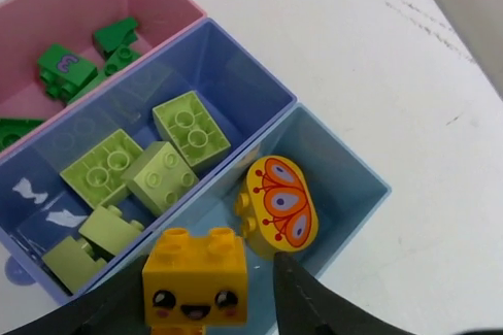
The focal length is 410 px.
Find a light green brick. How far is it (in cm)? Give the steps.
Location: (104, 228)
Endpoints: (99, 246), (121, 213)
Size in the image = √((121 - 99)² + (246 - 213)²) = 40 px
Real size ≈ 2.2 cm
Depth = focal length × real size / size in the image = 410 × 2.2 / 40 = 22.6 cm
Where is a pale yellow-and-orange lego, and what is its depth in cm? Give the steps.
Location: (275, 211)
Endpoints: (240, 217), (310, 194)
Size in the image = √((310 - 240)² + (217 - 194)²) = 74 px
Real size ≈ 4.6 cm
Depth = focal length × real size / size in the image = 410 × 4.6 / 74 = 25.5 cm
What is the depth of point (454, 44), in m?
0.387
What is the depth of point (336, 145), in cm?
23.3
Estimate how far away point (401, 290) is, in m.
0.290
